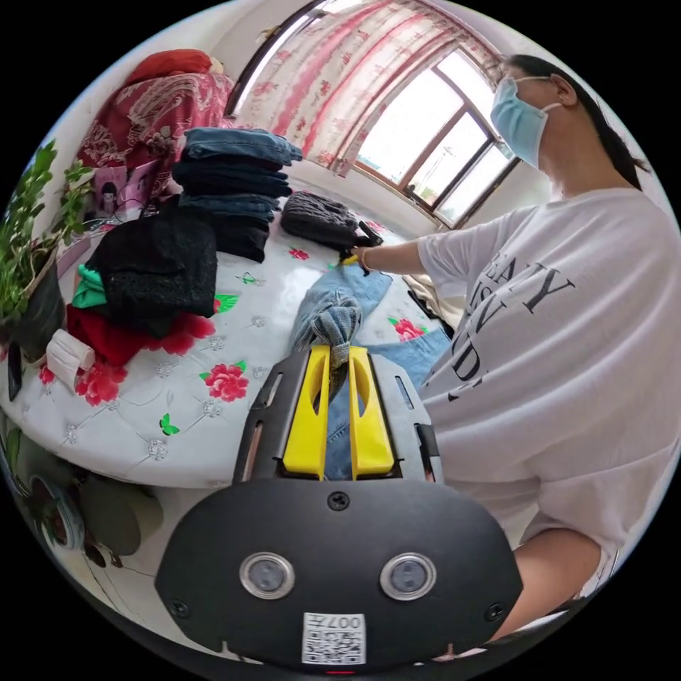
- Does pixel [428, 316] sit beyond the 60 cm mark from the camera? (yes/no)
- Yes.
